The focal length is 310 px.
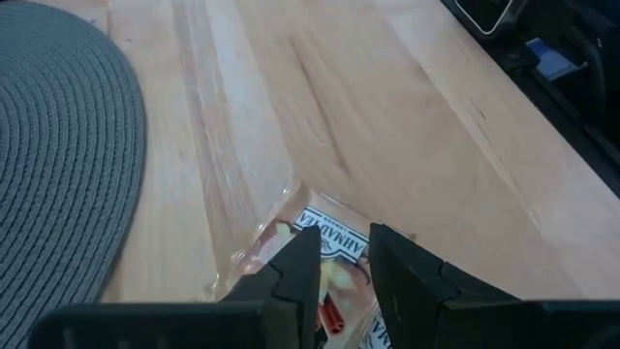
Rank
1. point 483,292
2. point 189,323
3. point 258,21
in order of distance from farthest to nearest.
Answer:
1. point 258,21
2. point 483,292
3. point 189,323

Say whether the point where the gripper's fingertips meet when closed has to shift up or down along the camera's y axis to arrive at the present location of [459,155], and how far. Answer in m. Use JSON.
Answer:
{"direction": "up", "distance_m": 0.030}

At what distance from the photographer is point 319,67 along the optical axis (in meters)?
0.193

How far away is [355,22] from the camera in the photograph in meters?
0.212

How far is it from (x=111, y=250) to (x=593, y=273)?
0.205m

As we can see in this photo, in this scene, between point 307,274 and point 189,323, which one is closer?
point 189,323

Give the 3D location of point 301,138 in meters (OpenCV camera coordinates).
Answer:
(-0.006, -0.021, 0.167)

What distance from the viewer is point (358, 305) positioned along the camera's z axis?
114 mm

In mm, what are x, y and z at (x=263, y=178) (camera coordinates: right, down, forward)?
(-24, 1, 156)

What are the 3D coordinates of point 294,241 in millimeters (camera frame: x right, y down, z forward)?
(-5, 18, 89)

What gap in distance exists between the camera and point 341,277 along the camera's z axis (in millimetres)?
121

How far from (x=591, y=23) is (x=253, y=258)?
0.192 meters

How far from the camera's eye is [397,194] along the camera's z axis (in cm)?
14.8

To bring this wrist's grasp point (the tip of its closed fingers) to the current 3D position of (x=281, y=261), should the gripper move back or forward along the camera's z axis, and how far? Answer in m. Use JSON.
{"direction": "back", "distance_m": 0.034}

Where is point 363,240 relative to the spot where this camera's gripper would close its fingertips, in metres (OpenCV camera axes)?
(0.011, 0.007, 0.021)

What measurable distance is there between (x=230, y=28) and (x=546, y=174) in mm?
208

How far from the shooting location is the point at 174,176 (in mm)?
157

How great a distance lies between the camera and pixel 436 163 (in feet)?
0.509

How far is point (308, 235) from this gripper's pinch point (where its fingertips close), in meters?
0.019

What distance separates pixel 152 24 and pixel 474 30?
8.55 inches

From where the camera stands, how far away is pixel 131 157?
164mm

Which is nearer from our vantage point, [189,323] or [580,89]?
[189,323]

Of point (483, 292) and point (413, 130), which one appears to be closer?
point (483, 292)

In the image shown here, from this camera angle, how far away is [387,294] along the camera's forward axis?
87mm

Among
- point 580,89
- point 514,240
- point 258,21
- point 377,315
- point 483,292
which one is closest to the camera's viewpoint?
point 483,292

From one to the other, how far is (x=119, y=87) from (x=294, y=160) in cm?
12.2

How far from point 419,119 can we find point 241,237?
4.36 inches
